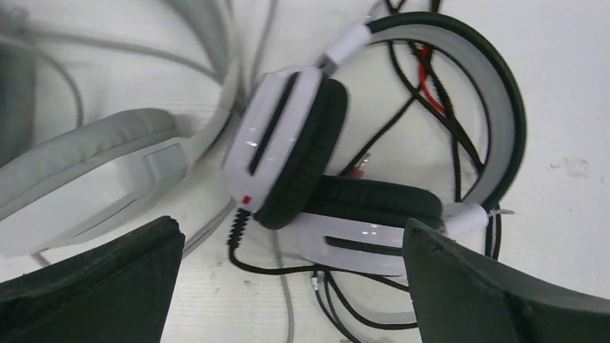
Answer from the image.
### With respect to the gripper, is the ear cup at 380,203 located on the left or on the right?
Going by the photo, right.

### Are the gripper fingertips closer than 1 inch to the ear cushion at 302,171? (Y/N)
N

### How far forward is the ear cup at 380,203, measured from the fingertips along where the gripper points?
35 millimeters or so.

